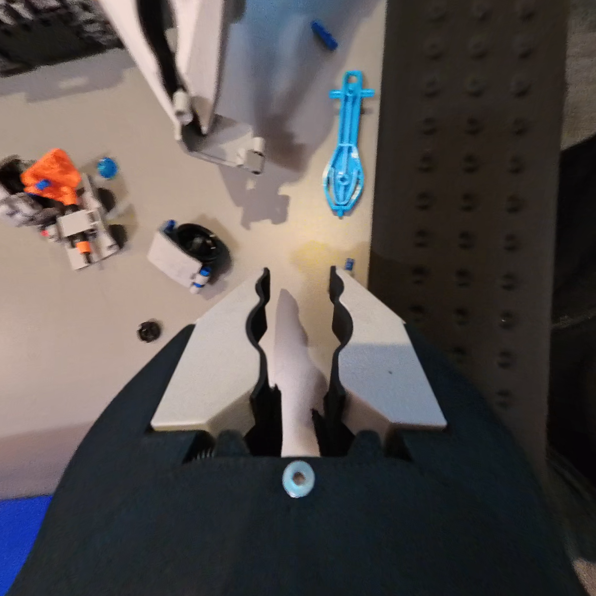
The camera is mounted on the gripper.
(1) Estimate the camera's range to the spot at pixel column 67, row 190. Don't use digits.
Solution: two hundred one millimetres
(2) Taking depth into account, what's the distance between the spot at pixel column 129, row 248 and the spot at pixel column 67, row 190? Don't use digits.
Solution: sixty-three millimetres
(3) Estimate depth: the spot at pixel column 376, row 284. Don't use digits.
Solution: one hundred sixty-two millimetres
